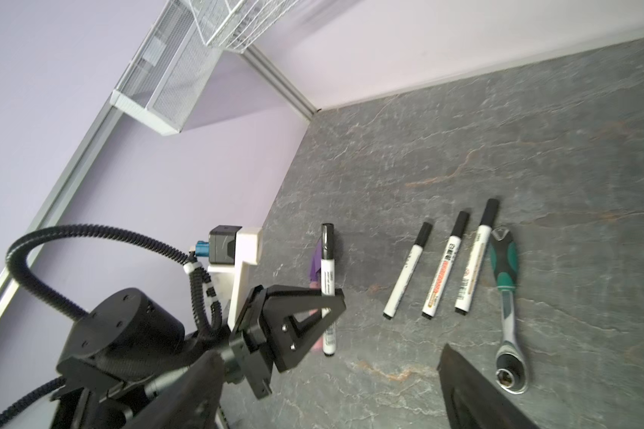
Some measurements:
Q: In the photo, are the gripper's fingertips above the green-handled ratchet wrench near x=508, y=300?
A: no
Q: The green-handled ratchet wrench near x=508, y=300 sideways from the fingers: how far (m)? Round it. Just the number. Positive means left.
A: -0.19
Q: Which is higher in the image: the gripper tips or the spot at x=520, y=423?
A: the gripper tips
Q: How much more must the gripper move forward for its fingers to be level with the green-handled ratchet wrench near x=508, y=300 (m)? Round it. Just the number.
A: 0.14
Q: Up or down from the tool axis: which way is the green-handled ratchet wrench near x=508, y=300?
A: down
